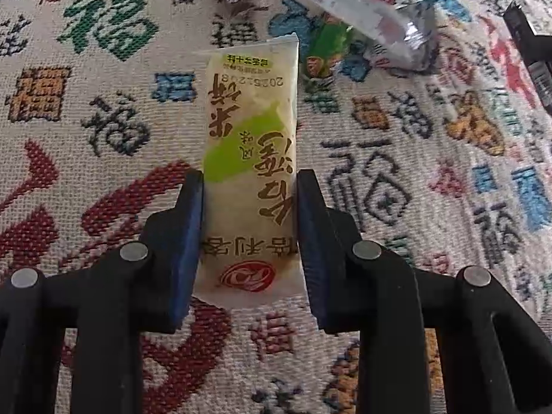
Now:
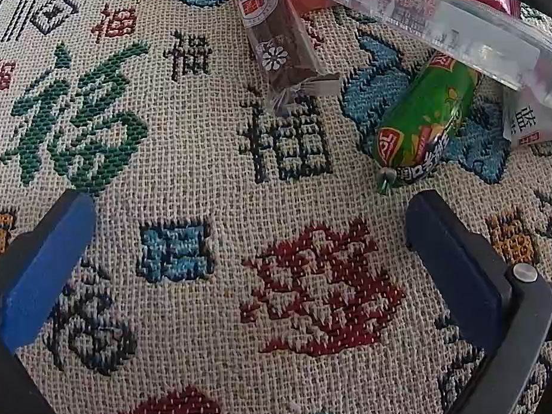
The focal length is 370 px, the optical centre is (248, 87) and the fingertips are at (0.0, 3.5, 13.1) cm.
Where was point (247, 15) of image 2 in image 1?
out of view
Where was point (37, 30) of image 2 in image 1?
out of view
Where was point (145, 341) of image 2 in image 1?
[156, 132]
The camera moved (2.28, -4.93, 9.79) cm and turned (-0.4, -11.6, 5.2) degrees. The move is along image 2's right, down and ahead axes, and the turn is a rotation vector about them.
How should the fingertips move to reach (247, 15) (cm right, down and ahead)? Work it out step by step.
In image 1: out of view, so can't triangulate
Depth ≈ 14.4 cm
Right of the camera = (x - centre x) × depth / focal length = (247 - 248) × 14.4 / 370 = 0.0 cm
Down from the camera = (y - centre y) × depth / focal length = (15 - 87) × 14.4 / 370 = -2.8 cm
From the fingertips = (right, down, depth) - fingertips = (0.0, -2.8, 14.4) - (0.0, 3.5, 13.1) = (0.0, -6.3, 1.3) cm
Would the fingertips close on that exact spot? no
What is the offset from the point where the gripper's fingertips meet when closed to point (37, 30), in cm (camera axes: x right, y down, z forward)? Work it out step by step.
In image 1: out of view, so can't triangulate
Depth ≈ 15.8 cm
Right of the camera ≈ -10.3 cm
Down from the camera ≈ -2.8 cm
From the fingertips = (right, down, depth) - fingertips = (-10.3, -2.8, 15.8) - (0.0, 3.5, 13.1) = (-10.3, -6.3, 2.7) cm
Would the fingertips close on that exact spot? no
